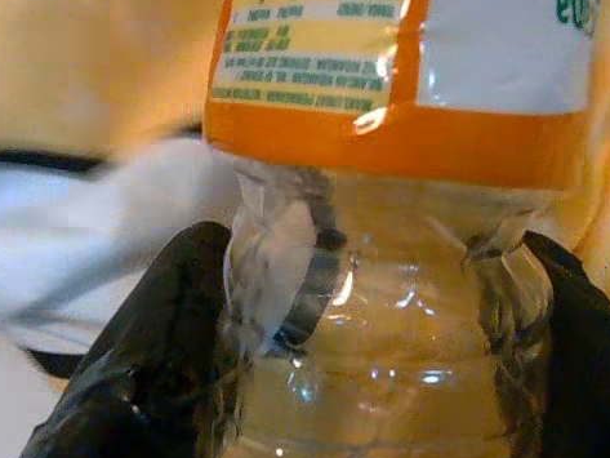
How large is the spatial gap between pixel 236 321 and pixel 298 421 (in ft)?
0.049

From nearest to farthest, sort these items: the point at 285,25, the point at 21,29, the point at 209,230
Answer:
the point at 285,25, the point at 209,230, the point at 21,29

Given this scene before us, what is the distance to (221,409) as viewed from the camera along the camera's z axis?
72mm

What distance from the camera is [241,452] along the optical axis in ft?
0.233

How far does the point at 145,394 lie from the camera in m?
0.062

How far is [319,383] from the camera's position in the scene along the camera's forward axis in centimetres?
6.8

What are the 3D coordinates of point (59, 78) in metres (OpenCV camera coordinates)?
(-0.053, -0.033, 0.114)

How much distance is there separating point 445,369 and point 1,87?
0.104 meters

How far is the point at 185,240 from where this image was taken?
81 mm

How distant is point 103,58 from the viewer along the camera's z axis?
0.117 metres

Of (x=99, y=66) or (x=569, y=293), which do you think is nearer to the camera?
(x=569, y=293)

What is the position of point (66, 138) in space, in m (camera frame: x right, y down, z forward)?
(-0.051, -0.019, 0.113)

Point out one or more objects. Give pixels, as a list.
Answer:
- clear plastic bottle (382,219)

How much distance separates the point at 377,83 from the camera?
0.185 feet

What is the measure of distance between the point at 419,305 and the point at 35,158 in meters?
0.090

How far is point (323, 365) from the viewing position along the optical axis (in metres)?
0.068
